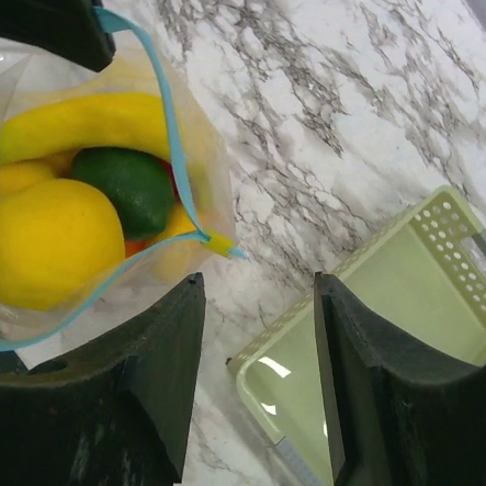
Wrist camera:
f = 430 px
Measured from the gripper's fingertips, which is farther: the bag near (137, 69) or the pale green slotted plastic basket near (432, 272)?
The pale green slotted plastic basket.
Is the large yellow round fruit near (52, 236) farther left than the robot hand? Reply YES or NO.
YES.
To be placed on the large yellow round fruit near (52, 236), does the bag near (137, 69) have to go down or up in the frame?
Down.
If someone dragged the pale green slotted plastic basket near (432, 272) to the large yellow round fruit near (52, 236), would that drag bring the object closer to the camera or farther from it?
Closer.
